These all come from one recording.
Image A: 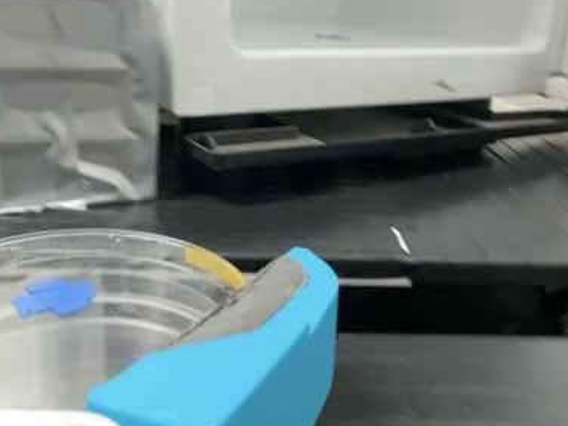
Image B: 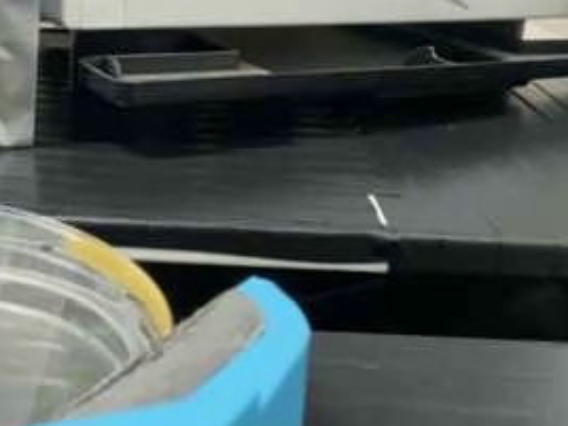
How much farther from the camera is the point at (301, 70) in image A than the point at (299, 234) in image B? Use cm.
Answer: 10.6 centimeters
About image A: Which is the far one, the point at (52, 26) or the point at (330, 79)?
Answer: the point at (330, 79)
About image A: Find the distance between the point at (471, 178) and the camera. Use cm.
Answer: 41.4 centimeters
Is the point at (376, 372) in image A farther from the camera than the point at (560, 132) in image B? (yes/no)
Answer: no
